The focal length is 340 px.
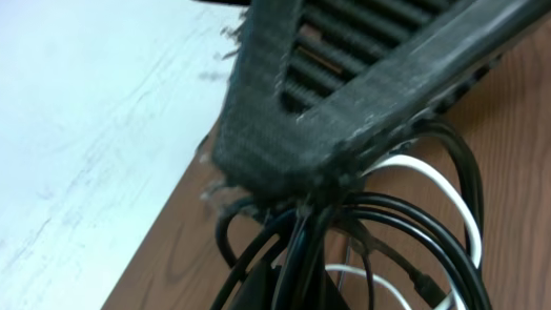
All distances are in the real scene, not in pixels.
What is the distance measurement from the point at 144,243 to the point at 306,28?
0.558 metres

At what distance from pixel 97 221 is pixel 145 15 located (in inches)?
12.84

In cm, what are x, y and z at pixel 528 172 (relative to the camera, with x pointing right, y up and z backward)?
(26.3, -1.9, -34.2)

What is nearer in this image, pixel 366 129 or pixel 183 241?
pixel 366 129

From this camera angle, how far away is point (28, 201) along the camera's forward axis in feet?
1.410

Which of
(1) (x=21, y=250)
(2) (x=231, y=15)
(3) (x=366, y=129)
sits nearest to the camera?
(3) (x=366, y=129)

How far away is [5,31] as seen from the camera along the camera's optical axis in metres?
0.409

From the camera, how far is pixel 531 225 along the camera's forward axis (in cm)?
31.1

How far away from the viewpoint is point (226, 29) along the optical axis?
2.275 ft

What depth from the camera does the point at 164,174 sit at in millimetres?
587

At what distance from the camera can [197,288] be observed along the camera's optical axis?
448 mm

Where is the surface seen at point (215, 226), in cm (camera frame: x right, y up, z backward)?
(-8.8, -10.5, -50.3)

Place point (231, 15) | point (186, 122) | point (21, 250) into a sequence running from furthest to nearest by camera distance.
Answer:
1. point (231, 15)
2. point (186, 122)
3. point (21, 250)

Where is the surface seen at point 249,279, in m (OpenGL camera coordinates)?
(-0.006, -0.029, -0.080)

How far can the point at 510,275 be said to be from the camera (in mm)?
294

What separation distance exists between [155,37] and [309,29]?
56.9 cm

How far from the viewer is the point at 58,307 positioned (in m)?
0.459

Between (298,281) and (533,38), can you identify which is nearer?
(298,281)

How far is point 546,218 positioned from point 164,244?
1.593 ft

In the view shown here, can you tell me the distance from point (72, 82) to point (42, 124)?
0.224ft

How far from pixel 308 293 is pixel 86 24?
0.528m

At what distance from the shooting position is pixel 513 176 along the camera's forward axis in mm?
347

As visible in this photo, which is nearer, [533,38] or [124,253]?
[533,38]
